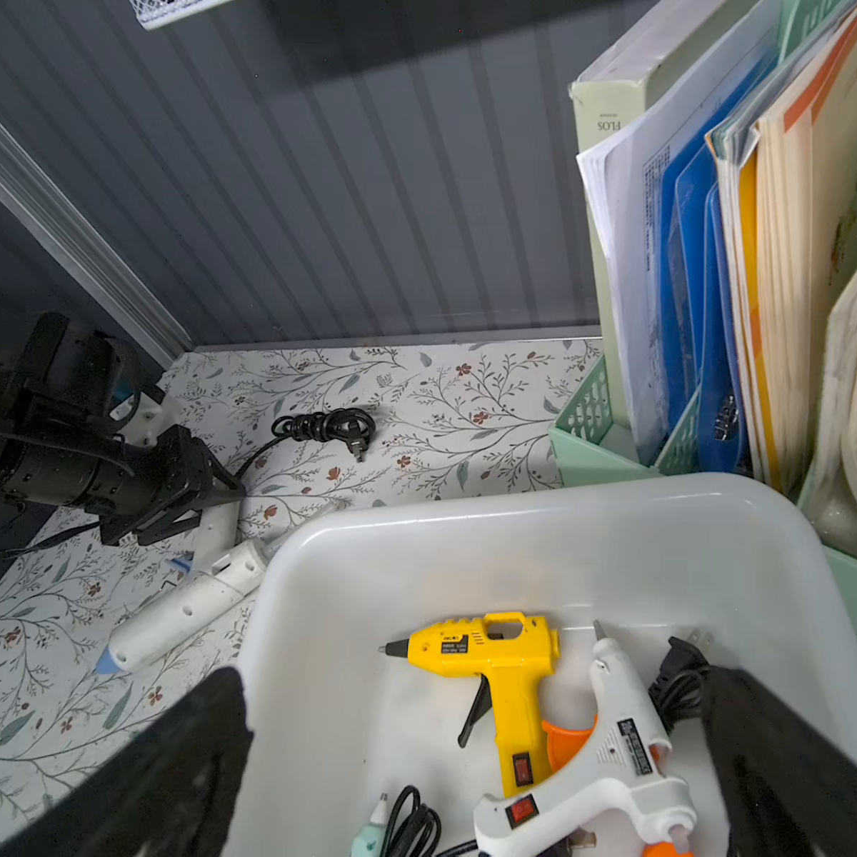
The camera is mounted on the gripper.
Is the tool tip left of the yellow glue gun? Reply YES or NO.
NO
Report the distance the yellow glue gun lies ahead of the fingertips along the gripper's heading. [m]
about 0.173 m
